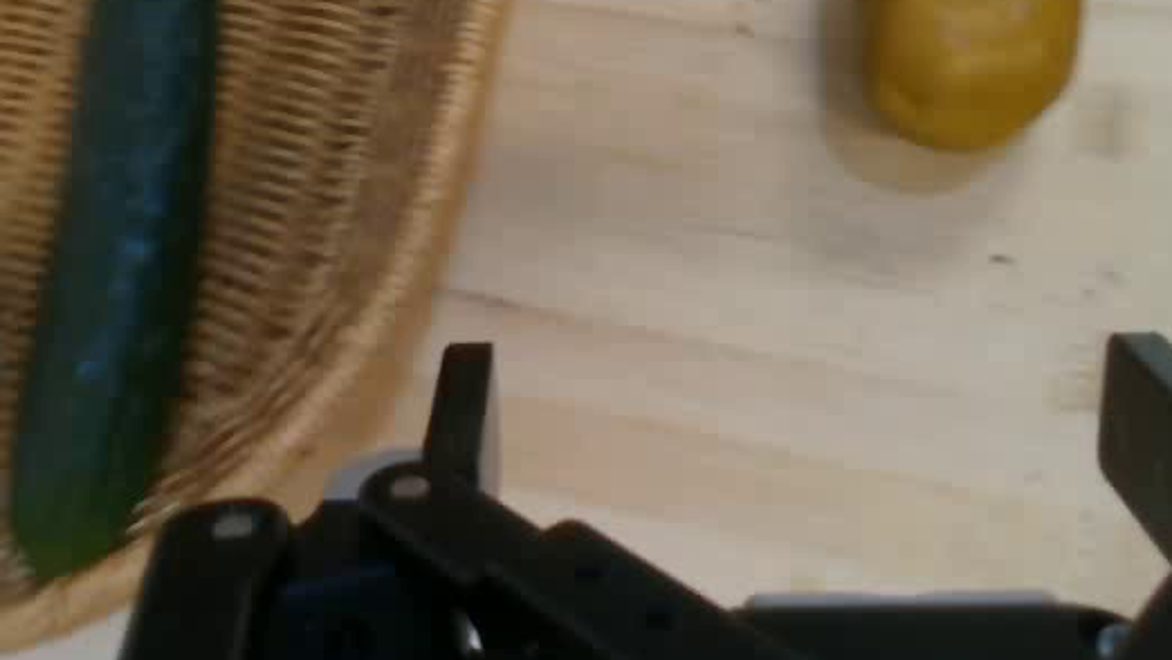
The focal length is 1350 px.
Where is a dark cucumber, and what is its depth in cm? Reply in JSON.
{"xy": [117, 301], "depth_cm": 34.3}
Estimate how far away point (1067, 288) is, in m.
0.361
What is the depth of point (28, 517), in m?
0.333
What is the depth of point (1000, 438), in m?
0.349
